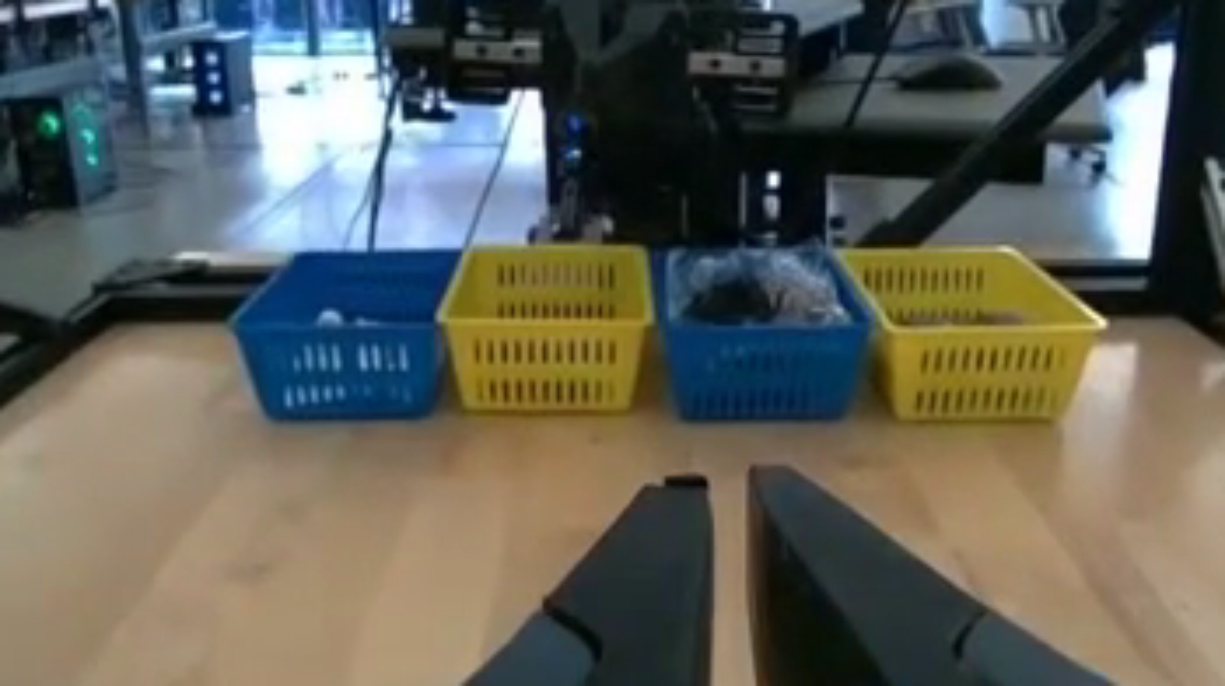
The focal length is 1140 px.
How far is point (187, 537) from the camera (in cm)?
49.1
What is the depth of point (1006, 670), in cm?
6.7
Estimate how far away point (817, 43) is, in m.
1.35
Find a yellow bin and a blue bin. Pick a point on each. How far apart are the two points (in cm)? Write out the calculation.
Yellow bin: at (526, 351), depth ≈ 59.7 cm
Blue bin: at (348, 369), depth ≈ 59.3 cm
Gap in the image plane ≈ 9.3 cm
Depth gap = 59.7 − 59.3 = 0.4 cm
Straight-line distance = √(gap in the image plane² + depth gap²) = √(9.3² + 0.4²) = 9.3 cm
